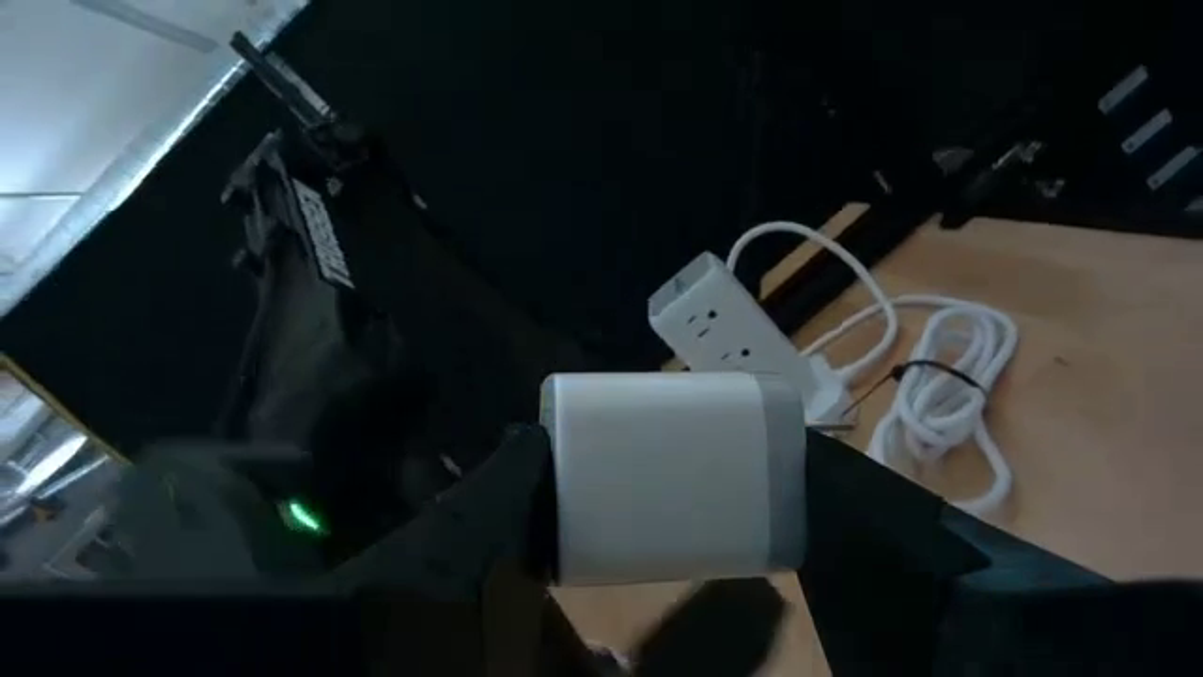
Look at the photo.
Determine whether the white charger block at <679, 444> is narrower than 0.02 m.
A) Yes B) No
B

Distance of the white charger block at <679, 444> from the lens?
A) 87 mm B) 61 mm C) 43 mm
A

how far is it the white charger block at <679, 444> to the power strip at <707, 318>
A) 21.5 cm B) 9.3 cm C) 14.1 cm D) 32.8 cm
D

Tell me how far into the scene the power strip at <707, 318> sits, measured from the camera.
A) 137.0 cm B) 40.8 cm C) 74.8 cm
B

